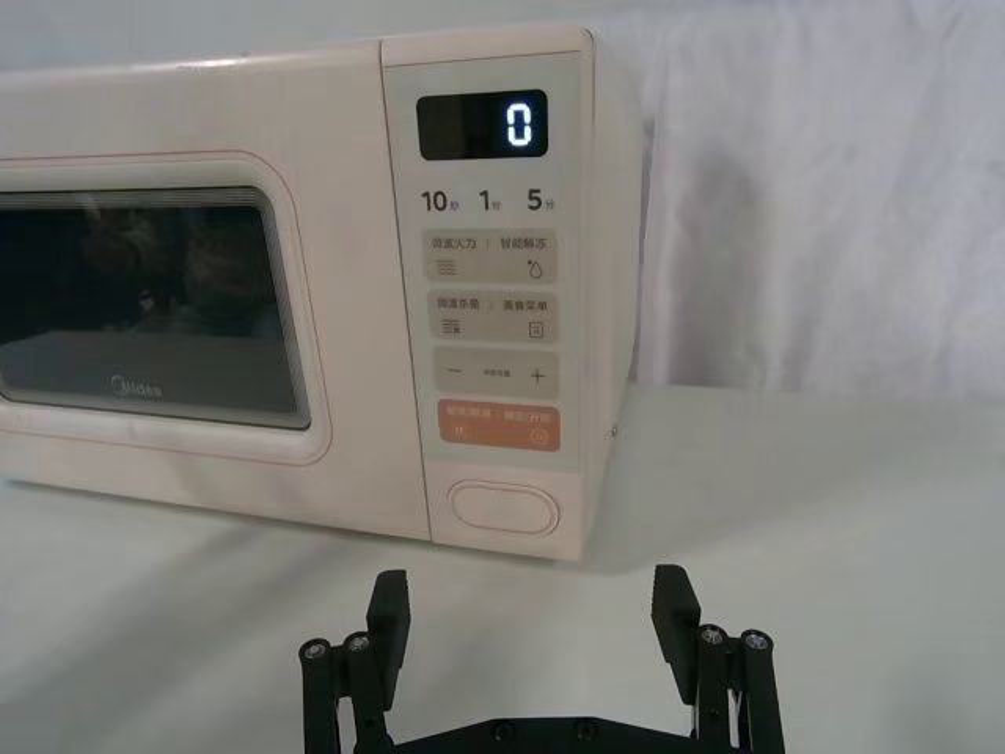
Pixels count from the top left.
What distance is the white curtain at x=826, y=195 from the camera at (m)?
0.521 m
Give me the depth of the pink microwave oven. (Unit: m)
0.278 m
